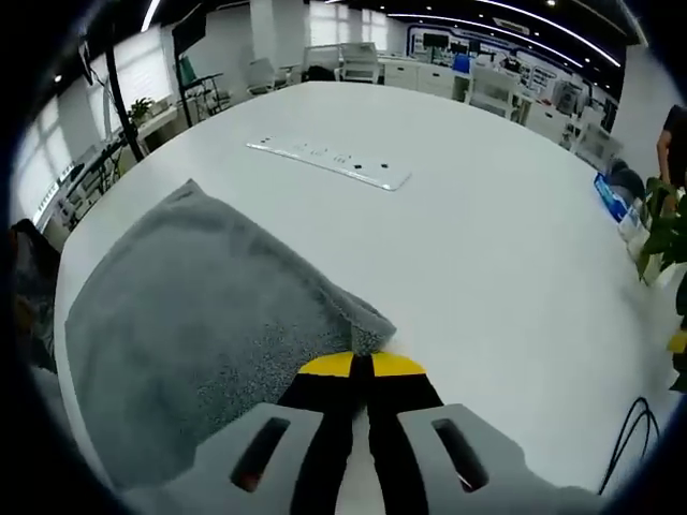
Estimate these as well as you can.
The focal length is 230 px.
Q1. Which sits closer to the camera, the long white power strip seen at (327, 162) or the surface at (179, 368), in this frame?
A1. surface at (179, 368)

Q2. From the camera, how far is the surface at (415, 267) (inches)? Round it. Leave out the unit.
A2. 7

Q3. From this vantage point, how far off is the surface at (453, 104) (inches)? Round it. Leave out the unit.
A3. 21

Q4. Which object has the greater depth, the surface at (377, 373) or the surface at (407, 206)?
A4. surface at (407, 206)

Q5. The surface at (546, 195) — depth (inches)? Round it. Leave out the unit.
A5. 10

Q6. Can you tell if the surface at (453, 271) is more than 10 inches away from the camera?
A6. no

